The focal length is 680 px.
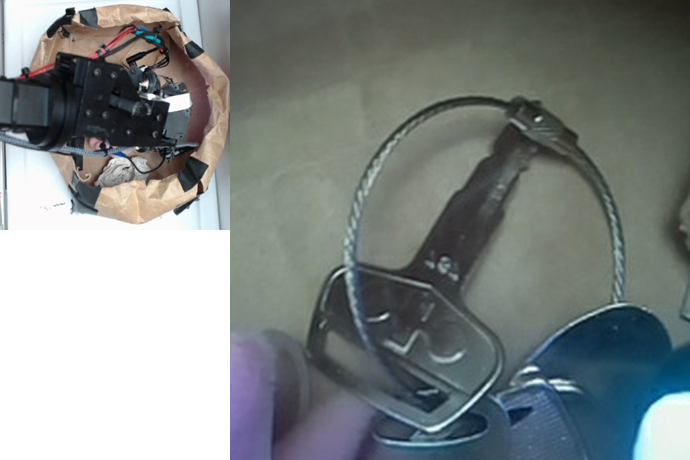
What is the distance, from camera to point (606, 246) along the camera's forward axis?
115 mm

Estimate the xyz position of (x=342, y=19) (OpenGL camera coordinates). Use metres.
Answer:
(-0.018, 0.033, -0.104)

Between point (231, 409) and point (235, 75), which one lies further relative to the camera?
point (235, 75)

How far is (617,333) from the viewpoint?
11.1cm

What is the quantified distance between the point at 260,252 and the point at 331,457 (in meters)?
0.031

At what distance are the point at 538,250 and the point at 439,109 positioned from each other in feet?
0.091

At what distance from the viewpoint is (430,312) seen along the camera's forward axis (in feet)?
0.345

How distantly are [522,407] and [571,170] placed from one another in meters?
0.039

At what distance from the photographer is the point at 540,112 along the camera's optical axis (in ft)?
0.377

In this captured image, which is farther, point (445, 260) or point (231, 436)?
point (445, 260)

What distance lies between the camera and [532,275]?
0.112m

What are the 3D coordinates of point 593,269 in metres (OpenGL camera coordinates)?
(0.022, -0.006, -0.115)

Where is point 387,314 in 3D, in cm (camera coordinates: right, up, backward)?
(-1.1, -1.3, -10.4)

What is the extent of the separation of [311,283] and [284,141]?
2.3 cm

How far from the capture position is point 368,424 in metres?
0.100

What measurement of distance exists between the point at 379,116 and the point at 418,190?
0.014m

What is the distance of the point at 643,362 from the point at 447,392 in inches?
1.23

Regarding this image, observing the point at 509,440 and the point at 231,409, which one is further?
the point at 509,440

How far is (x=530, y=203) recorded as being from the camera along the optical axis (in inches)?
4.46

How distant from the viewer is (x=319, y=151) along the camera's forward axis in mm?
106

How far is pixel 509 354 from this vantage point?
0.358ft
